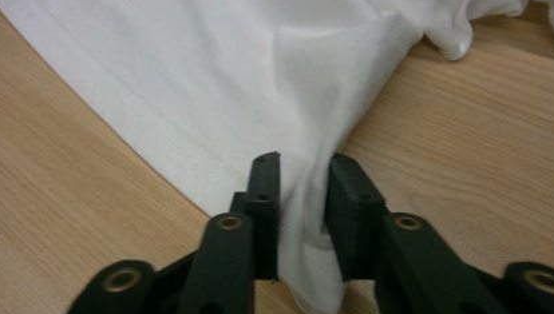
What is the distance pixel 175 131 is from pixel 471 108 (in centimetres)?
12.7

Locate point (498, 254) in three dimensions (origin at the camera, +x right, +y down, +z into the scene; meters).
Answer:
(0.078, 0.034, 0.101)

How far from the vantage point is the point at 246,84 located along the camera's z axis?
0.440 feet

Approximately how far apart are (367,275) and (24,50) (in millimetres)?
214

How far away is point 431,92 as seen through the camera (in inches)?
5.15

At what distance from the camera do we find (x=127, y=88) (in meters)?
0.148

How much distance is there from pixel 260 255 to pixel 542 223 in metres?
0.104

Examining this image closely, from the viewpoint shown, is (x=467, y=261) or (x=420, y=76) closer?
(x=467, y=261)

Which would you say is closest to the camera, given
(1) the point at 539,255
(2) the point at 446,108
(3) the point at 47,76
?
(1) the point at 539,255

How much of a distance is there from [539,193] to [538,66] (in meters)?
0.063

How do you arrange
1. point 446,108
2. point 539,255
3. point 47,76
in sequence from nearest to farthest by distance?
point 539,255, point 446,108, point 47,76

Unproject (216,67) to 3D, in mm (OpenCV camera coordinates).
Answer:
(-30, -44, 143)

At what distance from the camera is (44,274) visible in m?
0.113

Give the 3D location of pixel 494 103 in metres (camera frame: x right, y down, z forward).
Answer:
(0.095, -0.023, 0.126)

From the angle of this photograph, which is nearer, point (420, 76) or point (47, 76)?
point (420, 76)

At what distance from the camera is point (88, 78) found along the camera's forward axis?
15.3 cm

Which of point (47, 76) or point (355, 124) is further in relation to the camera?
point (47, 76)

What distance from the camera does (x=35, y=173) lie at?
13.2 centimetres

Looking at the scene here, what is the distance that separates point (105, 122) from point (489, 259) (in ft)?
0.561

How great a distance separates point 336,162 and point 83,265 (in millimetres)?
105

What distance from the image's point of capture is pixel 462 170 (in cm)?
11.5

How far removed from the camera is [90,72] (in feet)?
0.506

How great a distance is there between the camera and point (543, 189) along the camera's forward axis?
10.9 cm
